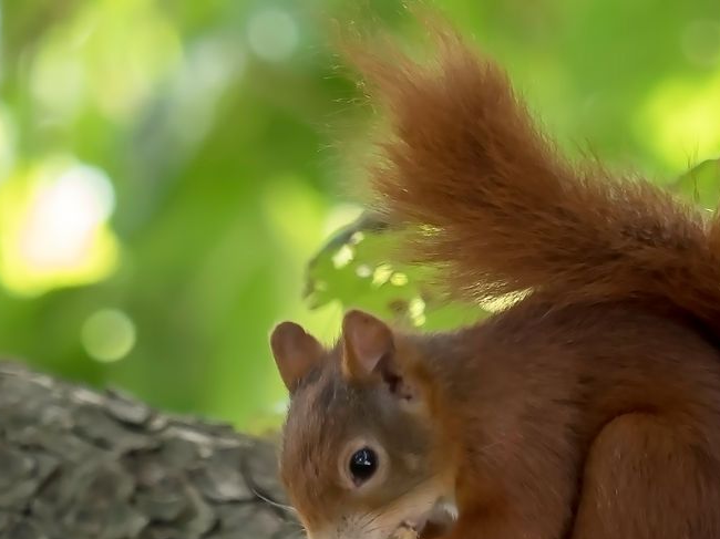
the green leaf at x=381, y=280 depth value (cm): 62.3
